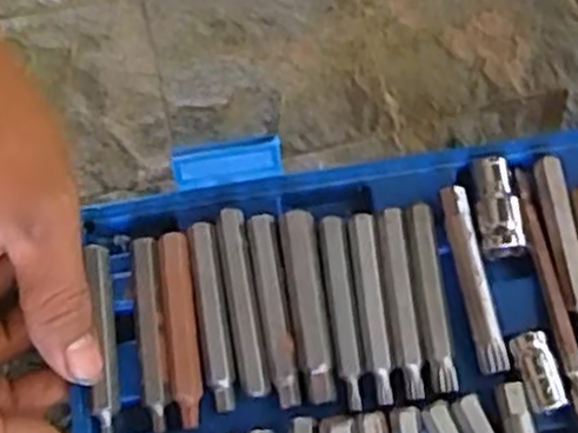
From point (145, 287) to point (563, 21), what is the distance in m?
0.234

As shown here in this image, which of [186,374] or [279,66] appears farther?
[279,66]

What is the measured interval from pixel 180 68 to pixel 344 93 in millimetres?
77

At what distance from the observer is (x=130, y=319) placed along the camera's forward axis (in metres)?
0.325

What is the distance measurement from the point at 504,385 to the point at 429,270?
0.050 meters

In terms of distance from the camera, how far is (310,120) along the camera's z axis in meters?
0.379

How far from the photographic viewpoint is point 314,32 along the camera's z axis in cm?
39.3

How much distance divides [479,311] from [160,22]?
0.671 feet

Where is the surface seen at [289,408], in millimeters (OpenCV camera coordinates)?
(0, 70, 304)

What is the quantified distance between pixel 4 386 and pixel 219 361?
0.078 metres

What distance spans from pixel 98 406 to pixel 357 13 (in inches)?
8.48

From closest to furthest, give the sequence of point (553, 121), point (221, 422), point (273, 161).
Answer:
point (221, 422) → point (273, 161) → point (553, 121)

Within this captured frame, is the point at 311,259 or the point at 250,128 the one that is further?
the point at 250,128

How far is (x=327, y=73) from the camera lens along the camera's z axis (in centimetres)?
38.6

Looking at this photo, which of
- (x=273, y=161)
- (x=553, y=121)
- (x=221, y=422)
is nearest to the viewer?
(x=221, y=422)

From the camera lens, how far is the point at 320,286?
12.59 inches

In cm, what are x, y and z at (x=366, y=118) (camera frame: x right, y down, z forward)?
(3.5, -4.5, 37.9)

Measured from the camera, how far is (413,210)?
325mm

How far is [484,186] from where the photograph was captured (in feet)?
1.094

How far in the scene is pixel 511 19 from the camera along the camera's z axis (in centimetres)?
39.7

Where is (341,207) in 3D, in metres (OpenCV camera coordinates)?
(0.022, -0.004, 0.349)

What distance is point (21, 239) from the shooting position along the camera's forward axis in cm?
27.7

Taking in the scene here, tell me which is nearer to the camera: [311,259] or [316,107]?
[311,259]
